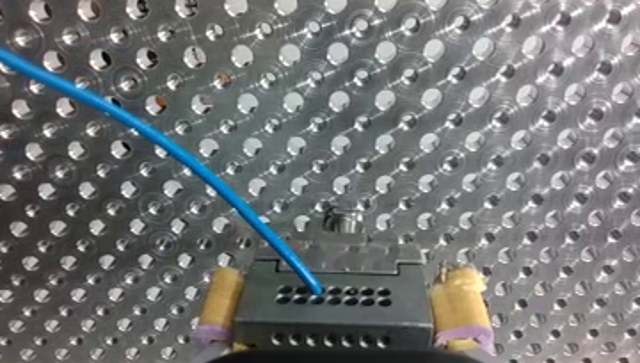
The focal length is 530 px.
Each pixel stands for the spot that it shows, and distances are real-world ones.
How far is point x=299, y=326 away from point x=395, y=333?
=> 2.1 cm
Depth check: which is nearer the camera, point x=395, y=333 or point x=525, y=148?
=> point x=395, y=333
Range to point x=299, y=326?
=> 11.8 cm
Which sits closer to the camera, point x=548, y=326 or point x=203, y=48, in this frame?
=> point x=203, y=48
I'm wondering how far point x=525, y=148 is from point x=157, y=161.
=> 17.5 cm
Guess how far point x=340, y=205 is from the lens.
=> 26.6 cm
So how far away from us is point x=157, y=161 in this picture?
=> 26.2 cm
